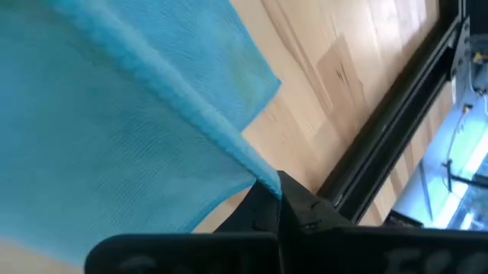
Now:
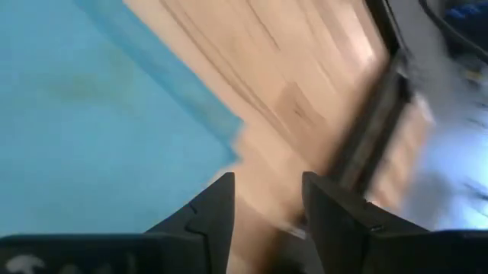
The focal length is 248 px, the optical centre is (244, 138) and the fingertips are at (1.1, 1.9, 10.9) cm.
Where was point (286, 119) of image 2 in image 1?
[326, 81]
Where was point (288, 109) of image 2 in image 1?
[331, 70]
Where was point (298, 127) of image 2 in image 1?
[336, 91]
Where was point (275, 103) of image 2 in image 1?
[320, 59]
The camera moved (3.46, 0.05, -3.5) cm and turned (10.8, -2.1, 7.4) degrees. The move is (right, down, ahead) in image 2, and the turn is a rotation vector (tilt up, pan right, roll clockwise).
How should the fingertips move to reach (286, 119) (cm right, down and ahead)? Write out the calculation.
Same point in image 1: (326, 81)
Lens distortion: small
Without the rotation = (326, 81) rotated by (-10.8, 2.1, -7.4) degrees = (329, 118)
Parallax in x = 329 - 286 = 43 px
Pixels from centre = 329 - 244 = 85 px
Depth = (focal length * move right - pixels from centre * move ahead) / parallax = (248 * 3.46 - 85 * (-3.5)) / 43 = (858.08 - (-297.5)) / 43 = 1155.58 / 43 = 26.9 cm
Right of the camera = (x - centre x) * depth / focal length = (286 - 244) * 26.9 / 248 = 4.6 cm
Down from the camera = (y - centre y) * depth / focal length = (119 - 138) * 26.9 / 248 = -2.1 cm
Offset = (right, down, depth) - fingertips = (4.6, -2.1, 26.9) - (1.1, 1.9, 10.9) = (3.5, -4.0, 16.0) cm
Between the fingers? no
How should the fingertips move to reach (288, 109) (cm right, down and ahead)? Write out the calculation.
Same point in image 1: (331, 70)
Lens distortion: small
Without the rotation = (331, 70) rotated by (-10.8, 2.1, -7.4) degrees = (332, 107)
Parallax in x = 332 - 288 = 44 px
Pixels from centre = 332 - 244 = 88 px
Depth = (focal length * move right - pixels from centre * move ahead) / parallax = (248 * 3.46 - 88 * (-3.5)) / 44 = (858.08 - (-308)) / 44 = 1166.08 / 44 = 26.5 cm
Right of the camera = (x - centre x) * depth / focal length = (288 - 244) * 26.5 / 248 = 4.7 cm
Down from the camera = (y - centre y) * depth / focal length = (109 - 138) * 26.5 / 248 = -3.1 cm
Offset = (right, down, depth) - fingertips = (4.7, -3.1, 26.5) - (1.1, 1.9, 10.9) = (3.6, -5.0, 15.6) cm
Between the fingers? no
